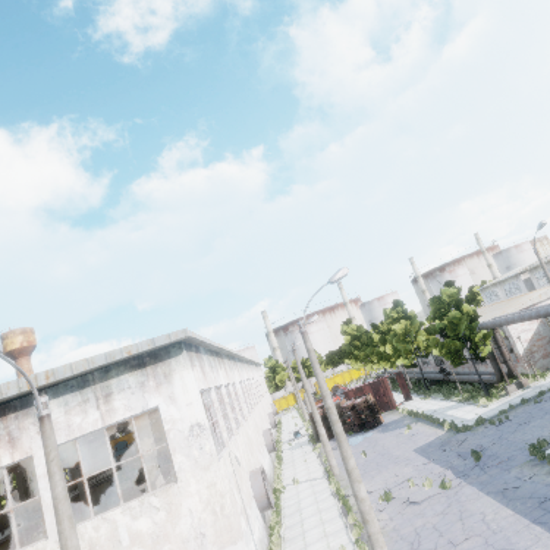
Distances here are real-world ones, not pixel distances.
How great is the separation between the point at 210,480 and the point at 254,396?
101 feet

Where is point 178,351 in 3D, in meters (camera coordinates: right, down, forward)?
(-3.34, 2.67, 18.62)

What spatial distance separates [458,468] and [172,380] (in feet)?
49.2

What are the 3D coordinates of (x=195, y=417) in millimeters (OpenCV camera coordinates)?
(-2578, 4907, 18189)

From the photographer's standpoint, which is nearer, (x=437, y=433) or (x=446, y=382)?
(x=437, y=433)

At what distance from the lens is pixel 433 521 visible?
19301mm

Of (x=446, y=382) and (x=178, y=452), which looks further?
(x=446, y=382)

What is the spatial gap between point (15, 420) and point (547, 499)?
18.7 meters

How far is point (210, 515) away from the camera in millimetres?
17602

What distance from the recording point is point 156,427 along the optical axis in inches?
1490

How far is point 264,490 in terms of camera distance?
993 inches

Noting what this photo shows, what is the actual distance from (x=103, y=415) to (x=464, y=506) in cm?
1421

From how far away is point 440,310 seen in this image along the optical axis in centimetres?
3571

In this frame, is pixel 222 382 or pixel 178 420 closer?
pixel 178 420

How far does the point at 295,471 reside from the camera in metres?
39.7

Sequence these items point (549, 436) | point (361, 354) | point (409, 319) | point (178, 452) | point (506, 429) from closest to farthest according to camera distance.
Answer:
point (178, 452) < point (549, 436) < point (506, 429) < point (409, 319) < point (361, 354)

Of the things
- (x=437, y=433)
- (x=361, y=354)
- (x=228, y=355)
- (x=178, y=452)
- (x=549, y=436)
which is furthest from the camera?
(x=361, y=354)

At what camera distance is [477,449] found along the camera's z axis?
2507 cm

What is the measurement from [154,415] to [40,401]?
212ft

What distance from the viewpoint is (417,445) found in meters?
31.3

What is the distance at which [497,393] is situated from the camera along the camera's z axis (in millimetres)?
34033

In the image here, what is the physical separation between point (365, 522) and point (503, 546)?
4.43 m

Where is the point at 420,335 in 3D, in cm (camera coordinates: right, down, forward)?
(1555, 624, 4877)
